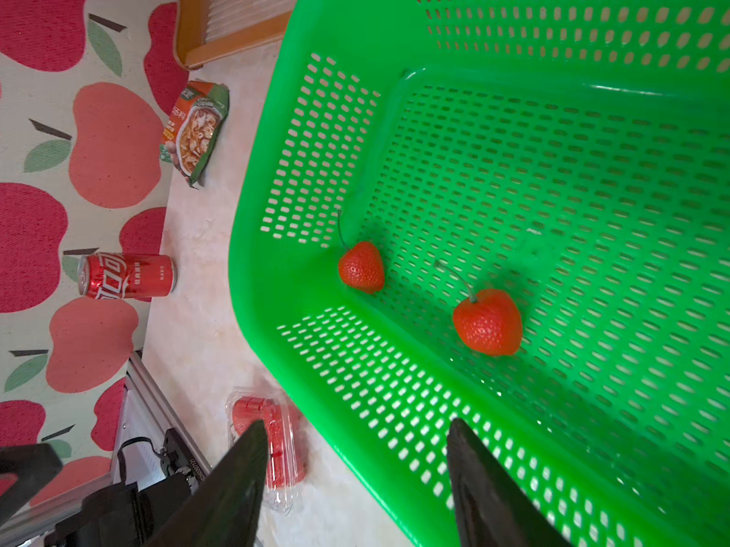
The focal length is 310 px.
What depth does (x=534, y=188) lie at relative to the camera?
0.208 meters

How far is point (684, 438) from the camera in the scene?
0.166 m

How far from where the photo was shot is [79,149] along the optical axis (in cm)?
45.8

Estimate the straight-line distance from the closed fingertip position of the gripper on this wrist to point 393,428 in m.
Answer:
0.095

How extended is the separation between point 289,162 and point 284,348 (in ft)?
0.424

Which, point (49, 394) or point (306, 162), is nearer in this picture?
point (306, 162)

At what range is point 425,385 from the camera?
0.703 feet

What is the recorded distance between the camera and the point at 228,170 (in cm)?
42.4

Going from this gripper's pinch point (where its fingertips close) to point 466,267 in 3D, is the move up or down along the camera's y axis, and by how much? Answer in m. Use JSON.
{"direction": "up", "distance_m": 0.053}

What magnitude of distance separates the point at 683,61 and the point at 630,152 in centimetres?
4.2

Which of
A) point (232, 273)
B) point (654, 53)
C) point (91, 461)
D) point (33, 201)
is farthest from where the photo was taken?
point (91, 461)

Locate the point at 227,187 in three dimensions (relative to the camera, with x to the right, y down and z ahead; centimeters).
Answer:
(-19.6, -11.5, 42.5)

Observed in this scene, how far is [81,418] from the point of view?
593 millimetres

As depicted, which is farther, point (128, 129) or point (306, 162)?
point (128, 129)

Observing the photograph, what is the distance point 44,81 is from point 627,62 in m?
0.652

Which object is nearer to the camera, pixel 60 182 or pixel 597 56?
pixel 597 56

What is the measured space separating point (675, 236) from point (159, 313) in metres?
0.671

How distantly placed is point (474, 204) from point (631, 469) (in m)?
0.170

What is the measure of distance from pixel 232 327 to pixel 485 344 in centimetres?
33.1

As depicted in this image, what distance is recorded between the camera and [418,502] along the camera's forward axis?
14.9cm

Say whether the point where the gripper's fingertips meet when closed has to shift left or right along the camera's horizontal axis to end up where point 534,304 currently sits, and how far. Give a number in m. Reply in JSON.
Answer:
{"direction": "right", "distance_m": 0.114}

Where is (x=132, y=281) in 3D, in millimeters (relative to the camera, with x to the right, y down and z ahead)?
(-356, 12, 450)

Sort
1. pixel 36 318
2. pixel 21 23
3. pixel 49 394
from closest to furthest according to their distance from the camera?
pixel 21 23 → pixel 36 318 → pixel 49 394

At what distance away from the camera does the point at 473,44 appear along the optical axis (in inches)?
8.12

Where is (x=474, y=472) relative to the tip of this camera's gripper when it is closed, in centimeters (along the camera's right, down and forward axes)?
(3.2, -0.1, -1.4)

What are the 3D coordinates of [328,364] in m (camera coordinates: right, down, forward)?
(-0.026, 0.059, 0.213)

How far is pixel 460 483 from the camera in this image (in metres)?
0.088
